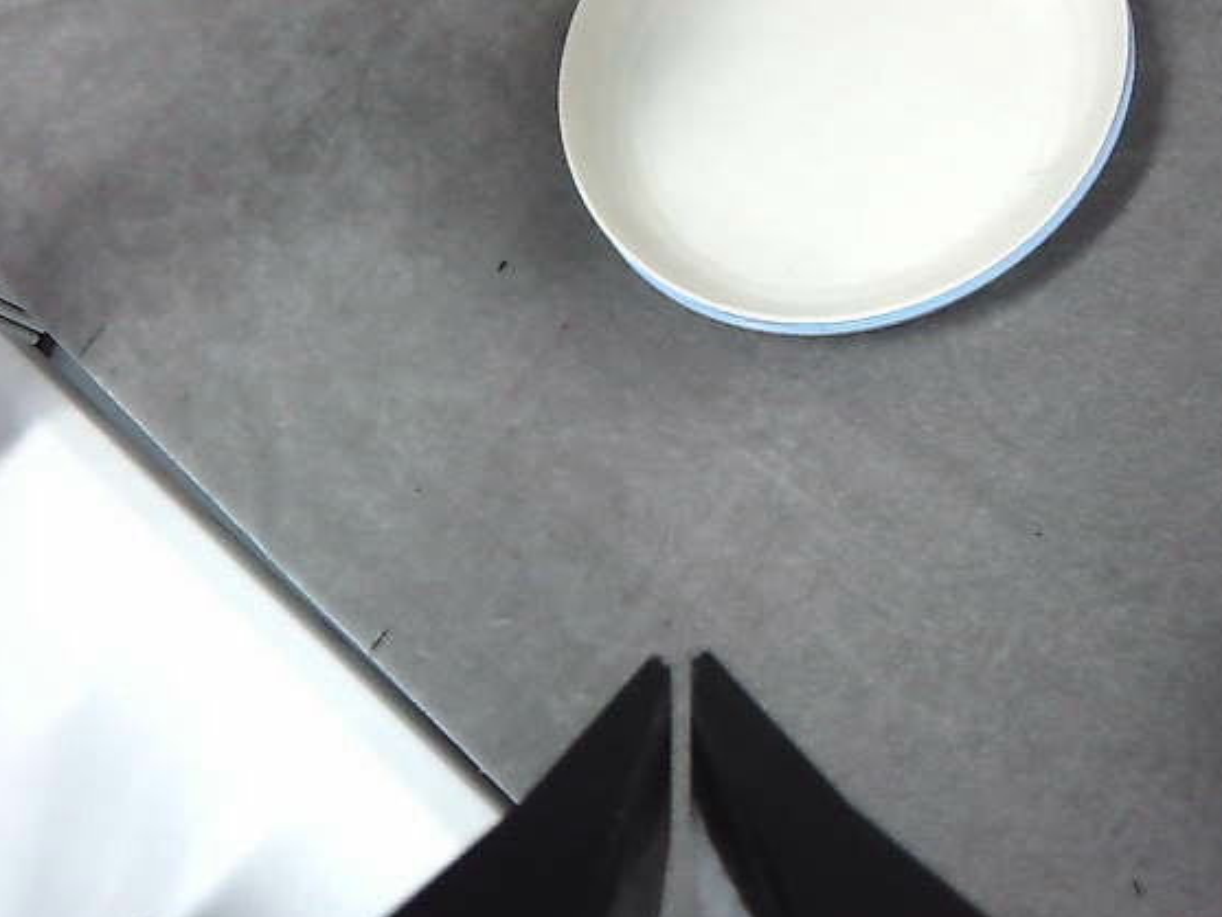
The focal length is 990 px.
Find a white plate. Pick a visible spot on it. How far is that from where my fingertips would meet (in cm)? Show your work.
Where the fingertips would meet: pixel (683, 688), depth ≈ 12.3 cm
White plate: pixel (847, 115), depth ≈ 37.4 cm
Ahead = object depth − fingertip depth = 37.4 − 12.3 = 25.1 cm
Right of the fingertips ≈ 6.4 cm
Down from the fingertips ≈ -15.7 cm
Total distance = √(ahead² + right² + down²) = √(25.1² + 6.4² + (-15.7)²) = 30.3 cm
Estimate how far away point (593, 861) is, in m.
0.077
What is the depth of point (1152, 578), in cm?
30.3
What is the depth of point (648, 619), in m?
0.347
